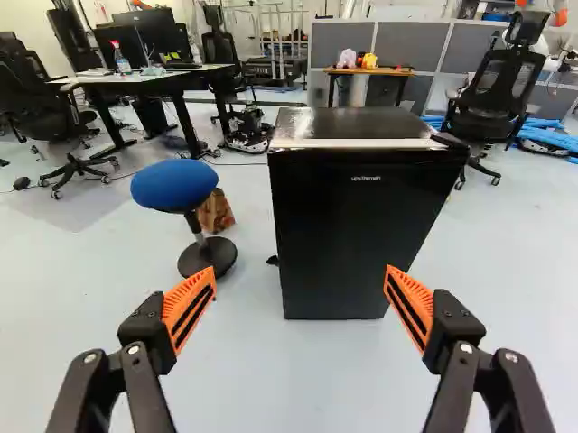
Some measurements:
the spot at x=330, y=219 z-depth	59.1 centimetres
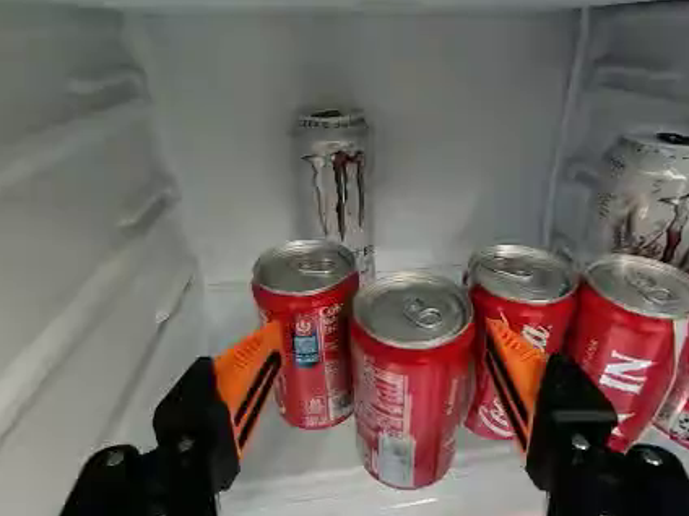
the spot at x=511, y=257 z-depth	20.3 centimetres
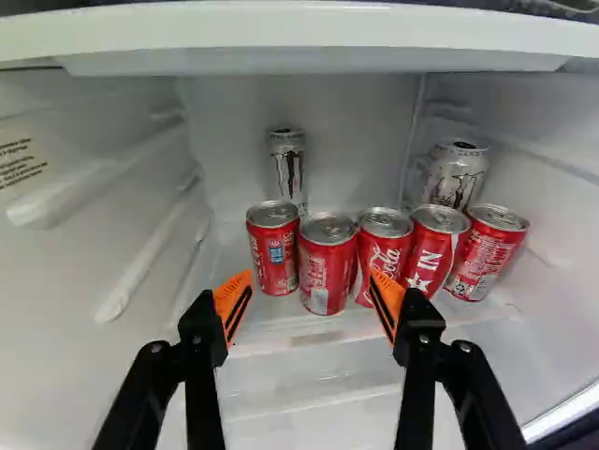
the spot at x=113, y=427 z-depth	7.9 centimetres
